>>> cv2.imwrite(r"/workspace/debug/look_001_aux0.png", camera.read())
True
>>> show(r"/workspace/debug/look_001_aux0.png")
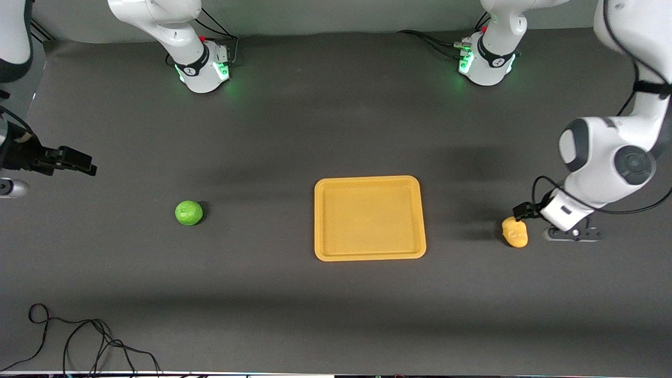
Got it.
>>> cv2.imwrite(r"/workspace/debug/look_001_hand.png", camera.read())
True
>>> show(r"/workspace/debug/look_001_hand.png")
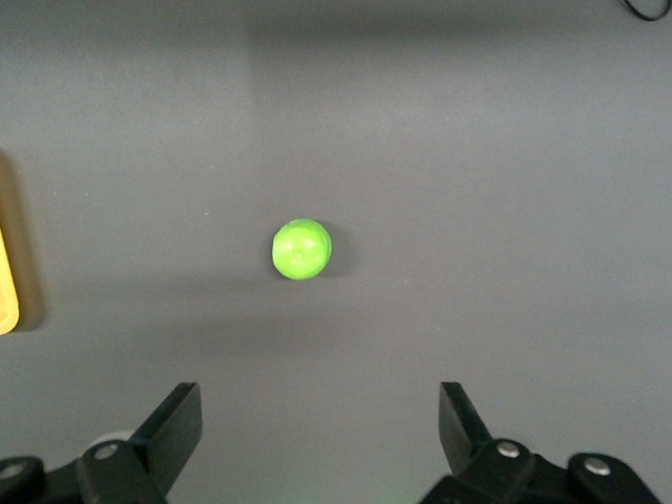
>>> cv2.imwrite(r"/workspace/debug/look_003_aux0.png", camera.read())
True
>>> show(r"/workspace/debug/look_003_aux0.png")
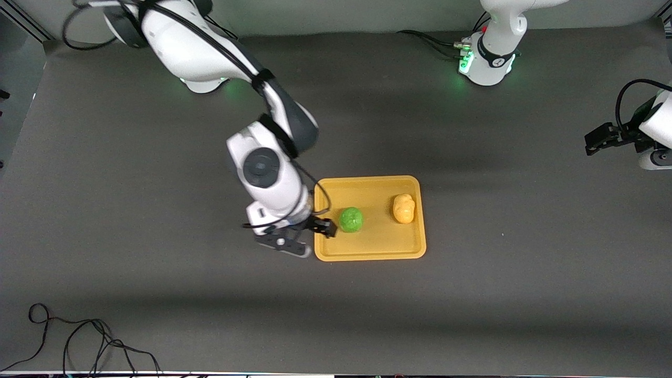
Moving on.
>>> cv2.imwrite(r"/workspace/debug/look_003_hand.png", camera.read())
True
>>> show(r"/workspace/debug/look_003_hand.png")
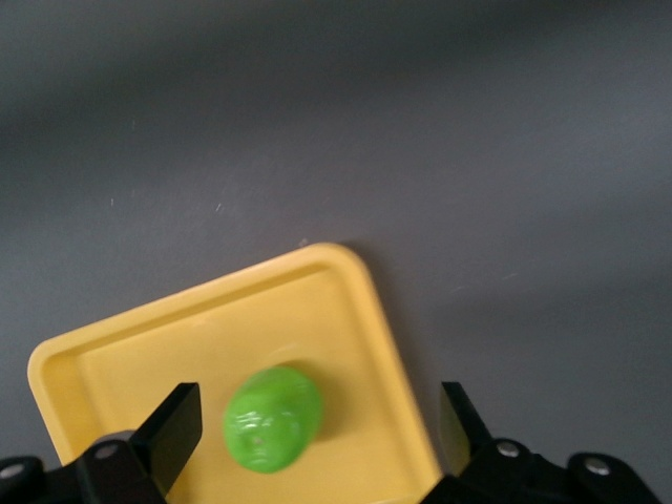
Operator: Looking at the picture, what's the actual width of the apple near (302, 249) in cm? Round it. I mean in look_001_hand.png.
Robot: approximately 8 centimetres
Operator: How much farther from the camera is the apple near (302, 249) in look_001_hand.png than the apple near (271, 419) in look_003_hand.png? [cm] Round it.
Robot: 21 centimetres
